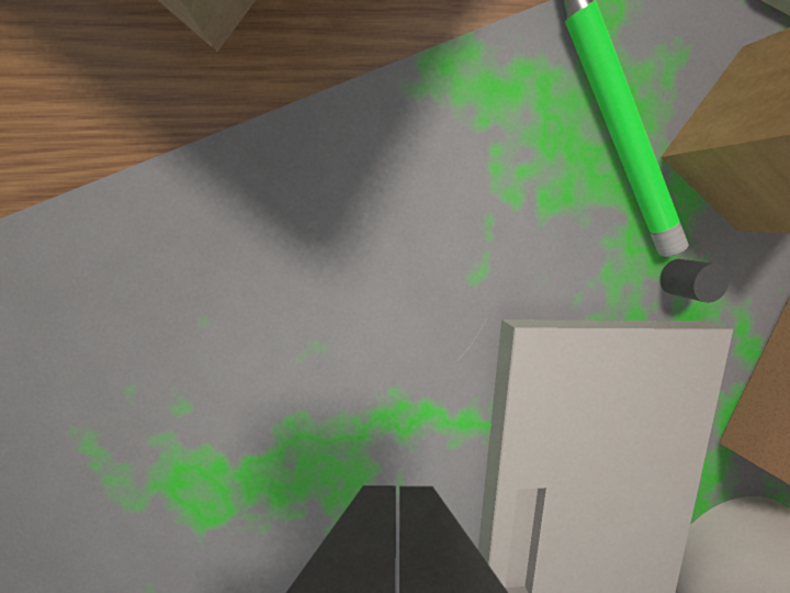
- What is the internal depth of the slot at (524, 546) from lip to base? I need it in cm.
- 0.6 centimeters.
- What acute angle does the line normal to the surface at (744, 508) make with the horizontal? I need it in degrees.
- 1 degree.
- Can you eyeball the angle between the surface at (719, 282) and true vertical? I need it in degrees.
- 90 degrees.
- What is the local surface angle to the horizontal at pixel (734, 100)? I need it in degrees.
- 90 degrees.
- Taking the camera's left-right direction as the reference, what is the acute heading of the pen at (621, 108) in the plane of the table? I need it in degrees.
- 59 degrees.
